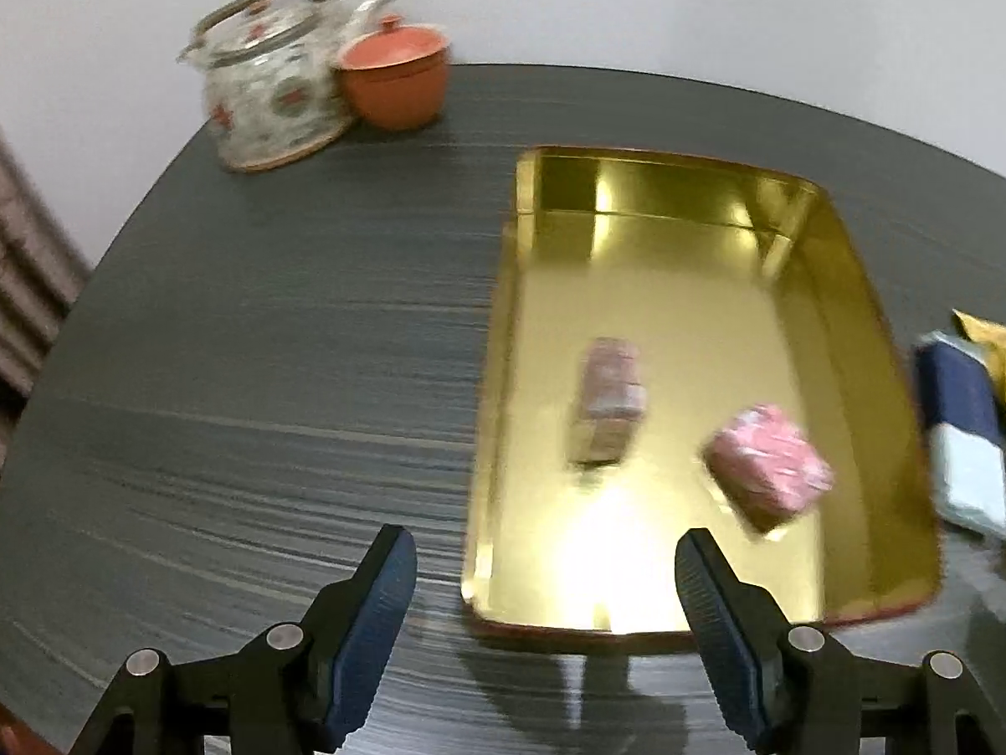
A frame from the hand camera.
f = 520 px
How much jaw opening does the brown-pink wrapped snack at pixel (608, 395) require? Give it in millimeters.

roughly 24 millimeters

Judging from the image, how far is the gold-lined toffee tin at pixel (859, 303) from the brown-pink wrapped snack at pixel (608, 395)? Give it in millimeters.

roughly 147 millimeters

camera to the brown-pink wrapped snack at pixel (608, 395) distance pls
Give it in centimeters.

roughly 17.9 centimeters

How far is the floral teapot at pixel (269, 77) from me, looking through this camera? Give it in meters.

roughly 0.272 meters

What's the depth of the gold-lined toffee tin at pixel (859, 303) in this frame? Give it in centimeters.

roughly 21.8 centimeters

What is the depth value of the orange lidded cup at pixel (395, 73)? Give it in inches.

roughly 11.3 inches

